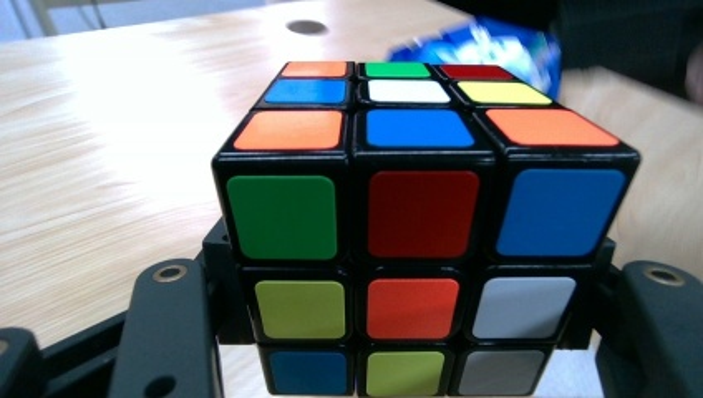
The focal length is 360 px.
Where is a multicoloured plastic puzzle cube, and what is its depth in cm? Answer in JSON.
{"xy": [420, 186], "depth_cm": 5.5}
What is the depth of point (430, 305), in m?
0.068
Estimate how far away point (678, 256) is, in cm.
22.9
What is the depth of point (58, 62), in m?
0.316
